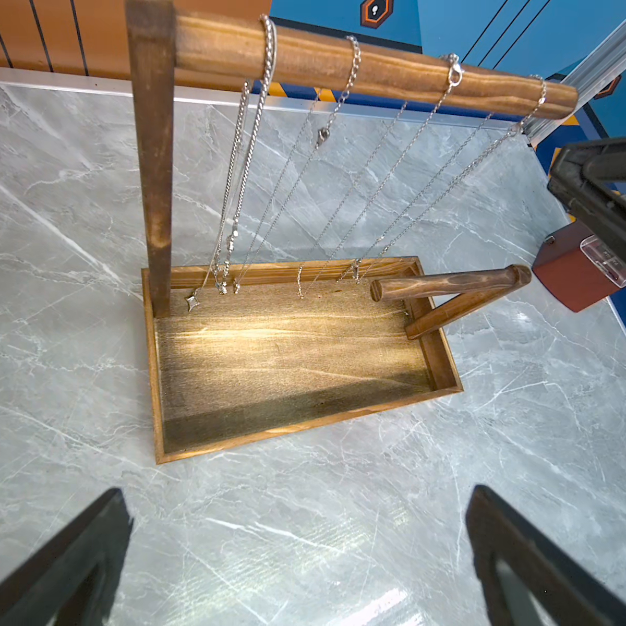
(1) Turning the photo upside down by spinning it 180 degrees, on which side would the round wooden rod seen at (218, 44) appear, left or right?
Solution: right
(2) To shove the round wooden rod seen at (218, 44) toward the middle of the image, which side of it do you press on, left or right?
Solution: left
